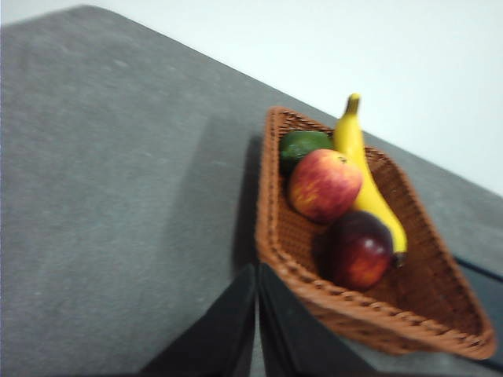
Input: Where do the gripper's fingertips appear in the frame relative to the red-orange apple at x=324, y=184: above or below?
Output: below
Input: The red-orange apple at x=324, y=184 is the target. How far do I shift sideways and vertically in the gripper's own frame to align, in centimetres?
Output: right by 6.2 cm, down by 4.3 cm
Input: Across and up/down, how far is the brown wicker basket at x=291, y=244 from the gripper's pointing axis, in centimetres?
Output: right by 3.0 cm, down by 9.1 cm
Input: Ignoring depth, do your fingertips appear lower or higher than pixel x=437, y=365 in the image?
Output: higher
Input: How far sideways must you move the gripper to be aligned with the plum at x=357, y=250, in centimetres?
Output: right by 7.8 cm
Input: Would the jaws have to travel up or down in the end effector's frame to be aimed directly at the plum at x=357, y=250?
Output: down
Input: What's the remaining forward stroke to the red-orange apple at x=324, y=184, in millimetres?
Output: 212 mm
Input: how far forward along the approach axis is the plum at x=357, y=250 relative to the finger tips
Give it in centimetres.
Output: 14.2 cm
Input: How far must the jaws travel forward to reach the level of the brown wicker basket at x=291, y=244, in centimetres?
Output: 18.4 cm
